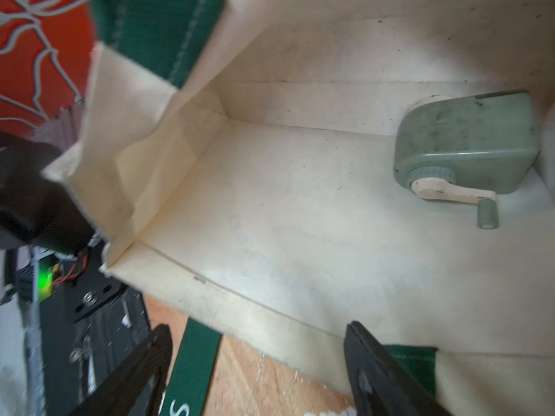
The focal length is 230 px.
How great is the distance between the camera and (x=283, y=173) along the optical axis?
9.75 inches

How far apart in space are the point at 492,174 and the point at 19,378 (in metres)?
0.456

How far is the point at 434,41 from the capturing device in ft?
0.542

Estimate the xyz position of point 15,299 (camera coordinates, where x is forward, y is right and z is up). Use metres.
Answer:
(0.263, -0.322, -0.104)

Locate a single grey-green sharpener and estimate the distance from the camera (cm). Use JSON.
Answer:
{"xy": [467, 144], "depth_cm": 16.2}

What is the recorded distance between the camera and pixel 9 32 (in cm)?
35.0

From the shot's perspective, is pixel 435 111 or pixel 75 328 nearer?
pixel 435 111

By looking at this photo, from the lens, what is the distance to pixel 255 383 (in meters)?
0.197

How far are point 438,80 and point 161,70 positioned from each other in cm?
19.4

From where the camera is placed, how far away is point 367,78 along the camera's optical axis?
19.9 centimetres

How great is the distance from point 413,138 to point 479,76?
2.15 inches

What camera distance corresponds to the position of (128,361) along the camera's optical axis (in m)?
0.070

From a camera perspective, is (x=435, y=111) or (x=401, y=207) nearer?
(x=435, y=111)

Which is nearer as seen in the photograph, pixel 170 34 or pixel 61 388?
pixel 170 34

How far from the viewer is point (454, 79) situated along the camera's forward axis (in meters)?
0.178

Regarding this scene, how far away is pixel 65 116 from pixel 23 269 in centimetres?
34.0

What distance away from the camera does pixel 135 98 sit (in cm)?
9.6

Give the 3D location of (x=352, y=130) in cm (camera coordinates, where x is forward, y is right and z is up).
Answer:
(24.9, 7.7, 7.6)
